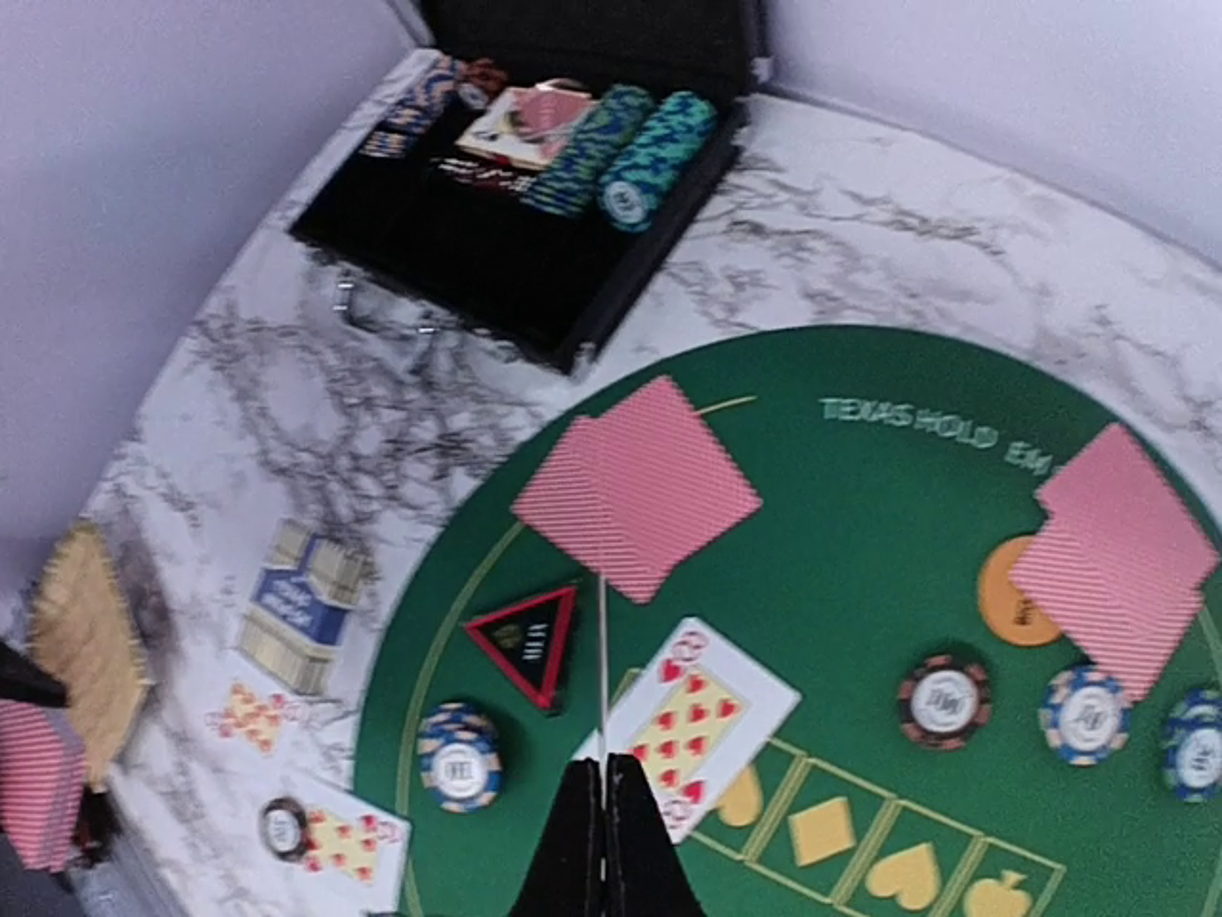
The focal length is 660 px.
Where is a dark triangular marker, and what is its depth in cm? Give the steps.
Location: (524, 639)
Edges: (518, 602), (557, 708)
Span in the image = sqrt((557 - 518)**2 + (708 - 602)**2) = 113 px
True span ~ 5.5 cm
Distance from the camera = focal length * true span / span in the image = 660 * 5.5 / 113 = 32.1 cm
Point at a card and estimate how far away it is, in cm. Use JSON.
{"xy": [697, 715], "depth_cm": 27.4}
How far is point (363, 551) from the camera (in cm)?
36.2
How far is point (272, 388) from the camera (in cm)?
43.8
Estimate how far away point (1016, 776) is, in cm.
21.9
